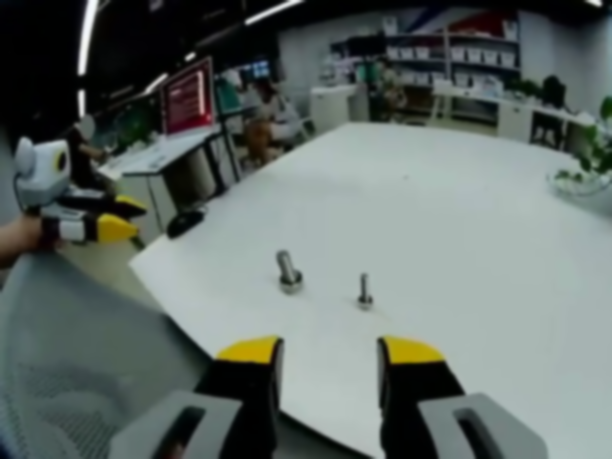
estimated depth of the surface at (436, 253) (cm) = 38.6
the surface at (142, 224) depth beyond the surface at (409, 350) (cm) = 187.1
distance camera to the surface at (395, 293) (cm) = 33.9
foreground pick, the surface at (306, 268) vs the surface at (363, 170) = surface at (306, 268)
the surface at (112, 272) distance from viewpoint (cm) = 186.2
